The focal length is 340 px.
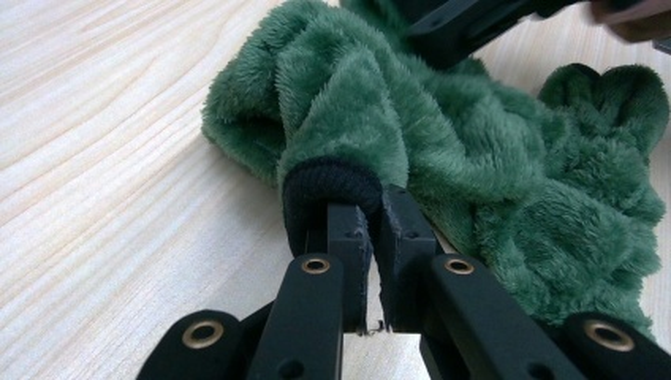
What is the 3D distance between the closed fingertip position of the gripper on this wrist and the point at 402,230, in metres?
0.04

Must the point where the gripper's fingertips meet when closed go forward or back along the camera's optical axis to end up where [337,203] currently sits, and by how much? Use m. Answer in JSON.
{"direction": "back", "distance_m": 0.023}

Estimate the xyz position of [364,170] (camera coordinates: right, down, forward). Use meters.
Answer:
(0.008, -0.005, 0.090)

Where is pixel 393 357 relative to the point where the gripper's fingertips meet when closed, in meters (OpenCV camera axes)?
(0.012, 0.056, 0.016)

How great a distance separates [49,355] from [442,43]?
18.0cm

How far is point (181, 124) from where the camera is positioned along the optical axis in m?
0.17

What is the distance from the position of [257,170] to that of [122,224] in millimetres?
59

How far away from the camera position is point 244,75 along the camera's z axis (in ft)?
0.40

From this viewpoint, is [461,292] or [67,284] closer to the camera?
[461,292]

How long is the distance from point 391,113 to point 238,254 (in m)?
0.09

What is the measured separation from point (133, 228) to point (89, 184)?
3.2 centimetres

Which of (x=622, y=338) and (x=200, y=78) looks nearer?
(x=622, y=338)

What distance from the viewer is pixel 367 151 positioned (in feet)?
0.31

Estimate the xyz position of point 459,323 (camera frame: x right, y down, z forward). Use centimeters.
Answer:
(2.1, 2.2, 5.7)

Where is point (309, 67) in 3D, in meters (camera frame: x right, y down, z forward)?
(-0.008, -0.037, 0.103)

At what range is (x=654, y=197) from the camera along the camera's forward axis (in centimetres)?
14.5

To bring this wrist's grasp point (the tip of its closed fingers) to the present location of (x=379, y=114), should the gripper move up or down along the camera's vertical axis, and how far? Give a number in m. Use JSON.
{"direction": "up", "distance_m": 0.029}

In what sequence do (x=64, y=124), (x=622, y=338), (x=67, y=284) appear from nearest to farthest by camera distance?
(x=622, y=338) < (x=67, y=284) < (x=64, y=124)

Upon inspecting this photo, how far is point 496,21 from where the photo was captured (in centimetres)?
12.8

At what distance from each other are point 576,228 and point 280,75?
4.96 inches

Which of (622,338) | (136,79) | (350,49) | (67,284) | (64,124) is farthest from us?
(136,79)

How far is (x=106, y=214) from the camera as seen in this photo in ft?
0.47

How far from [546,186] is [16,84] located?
258 mm

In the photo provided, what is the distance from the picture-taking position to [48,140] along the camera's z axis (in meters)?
0.16

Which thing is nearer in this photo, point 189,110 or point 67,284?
point 67,284

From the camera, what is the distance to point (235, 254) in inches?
5.60

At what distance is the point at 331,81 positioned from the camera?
9.7cm
